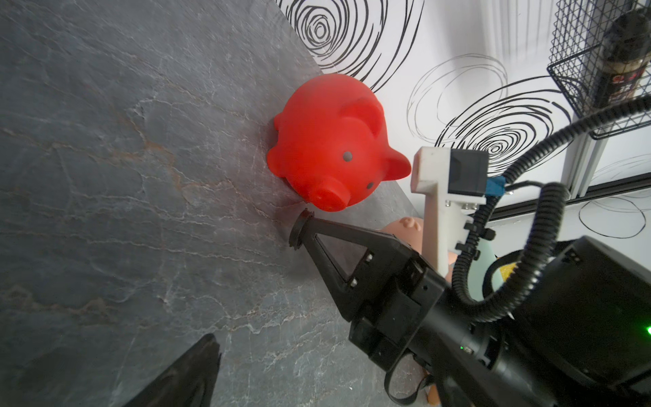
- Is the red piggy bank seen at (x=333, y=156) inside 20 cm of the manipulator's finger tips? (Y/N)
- Y.
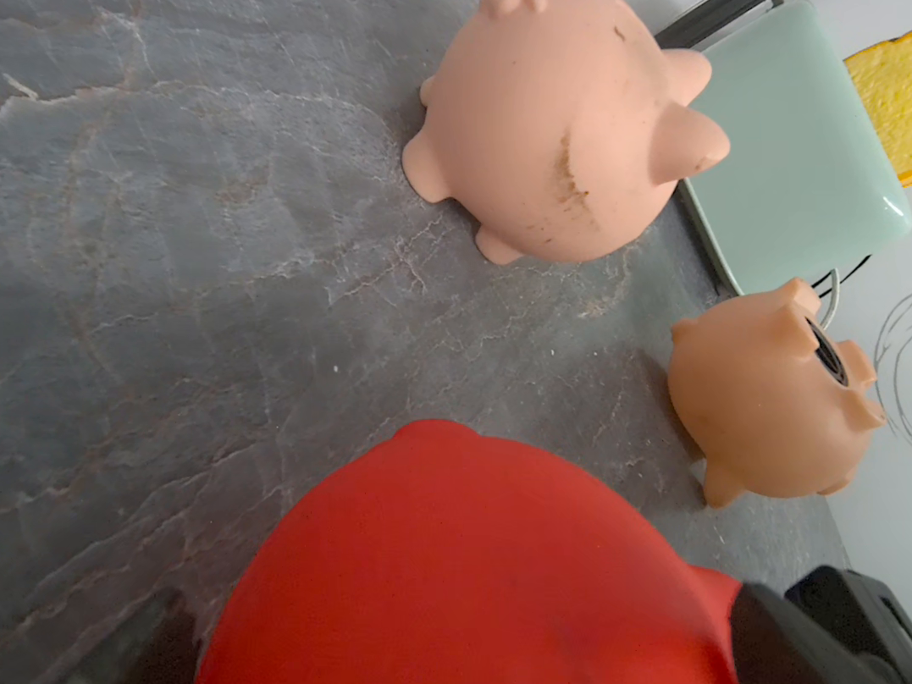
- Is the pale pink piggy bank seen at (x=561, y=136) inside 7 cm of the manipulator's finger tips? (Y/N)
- N.
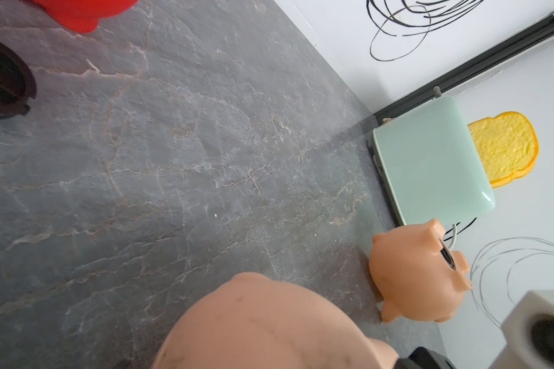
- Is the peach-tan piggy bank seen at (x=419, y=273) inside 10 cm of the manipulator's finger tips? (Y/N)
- N.
